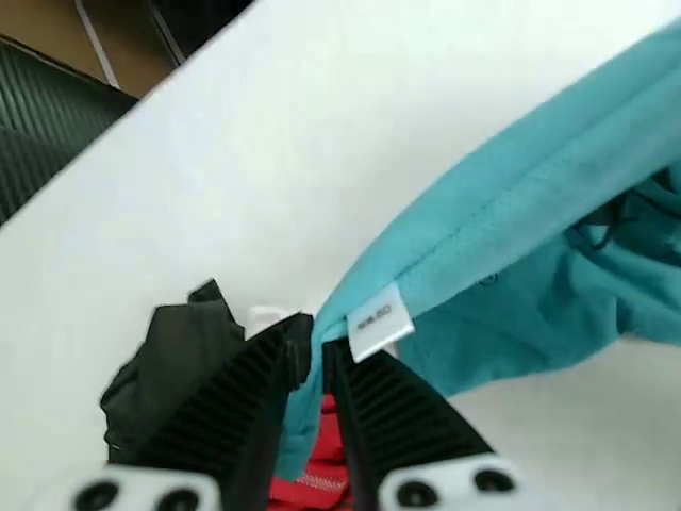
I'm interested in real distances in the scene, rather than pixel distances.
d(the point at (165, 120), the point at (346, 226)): 8.1 in
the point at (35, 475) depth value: 17.8 in
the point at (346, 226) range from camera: 13.9 in
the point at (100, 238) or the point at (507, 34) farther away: the point at (100, 238)
